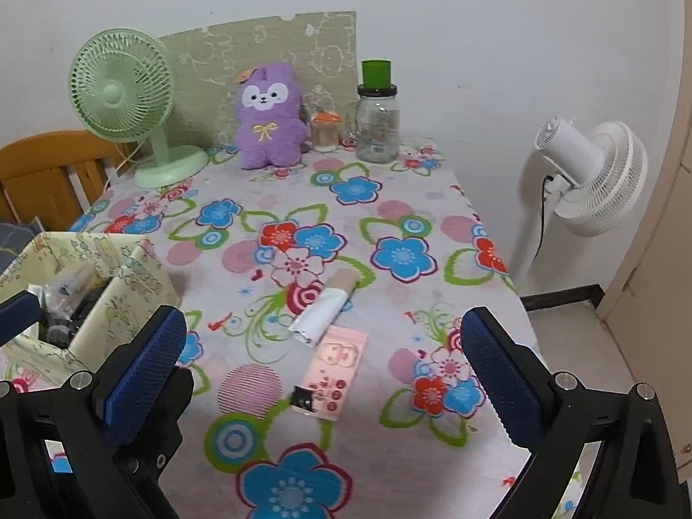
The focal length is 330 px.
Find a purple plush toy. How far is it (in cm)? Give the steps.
Pixel: (269, 136)
Edge pixels: (238, 123), (300, 111)
Size in pixels = √((300 - 238)² + (123 - 111)²) = 63 px
Real size ≈ 12.0 cm
Depth = focal length × real size / size in pixels = 330 × 12.0 / 63 = 62.9 cm
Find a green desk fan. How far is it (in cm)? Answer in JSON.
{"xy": [123, 80], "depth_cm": 44.8}
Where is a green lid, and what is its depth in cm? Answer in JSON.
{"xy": [374, 70], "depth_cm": 52.4}
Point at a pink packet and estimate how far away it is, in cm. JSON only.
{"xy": [320, 396], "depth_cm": 24.6}
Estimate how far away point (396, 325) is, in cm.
30.9
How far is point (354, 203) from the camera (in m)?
0.496
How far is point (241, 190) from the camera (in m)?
0.559
